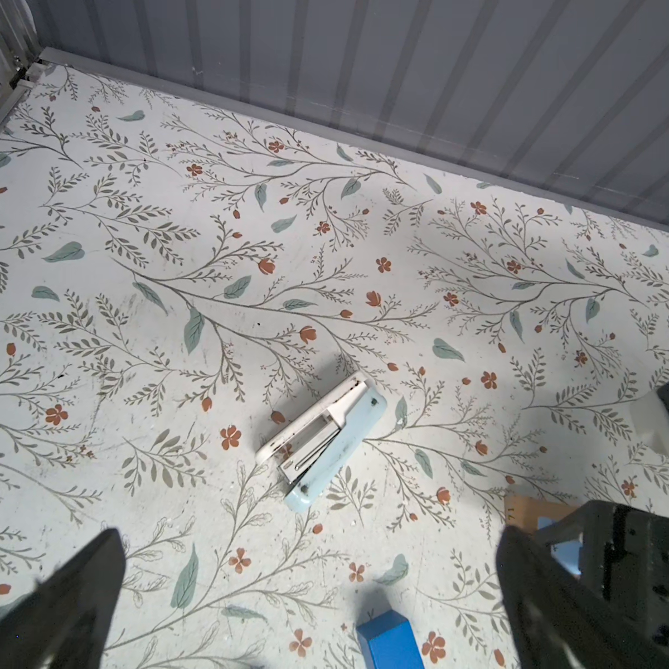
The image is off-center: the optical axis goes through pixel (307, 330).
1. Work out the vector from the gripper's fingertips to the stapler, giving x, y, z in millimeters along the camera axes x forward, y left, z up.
185, -7, -22
